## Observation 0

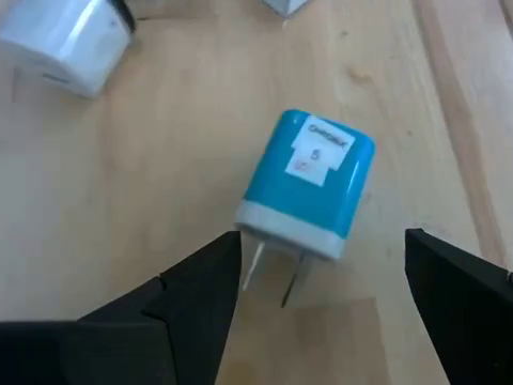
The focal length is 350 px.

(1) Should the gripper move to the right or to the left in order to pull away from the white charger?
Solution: right
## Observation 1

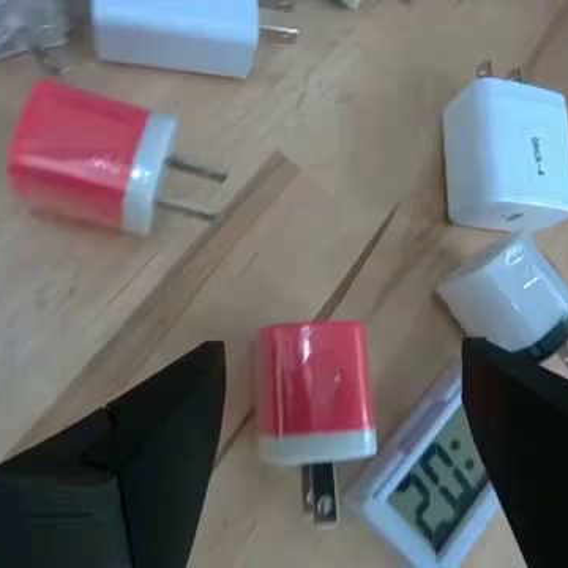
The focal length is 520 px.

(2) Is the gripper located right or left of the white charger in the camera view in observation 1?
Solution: left
